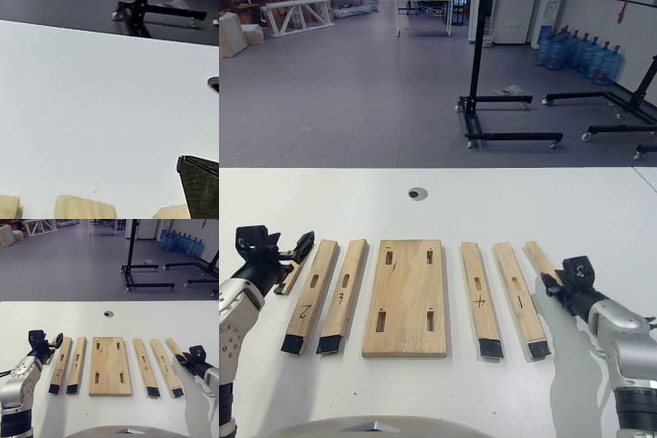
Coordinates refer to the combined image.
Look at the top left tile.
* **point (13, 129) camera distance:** 245 millimeters
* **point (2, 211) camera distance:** 165 millimeters
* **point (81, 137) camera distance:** 256 millimeters
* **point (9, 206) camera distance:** 170 millimeters
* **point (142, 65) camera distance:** 393 millimeters
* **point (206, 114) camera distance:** 331 millimeters
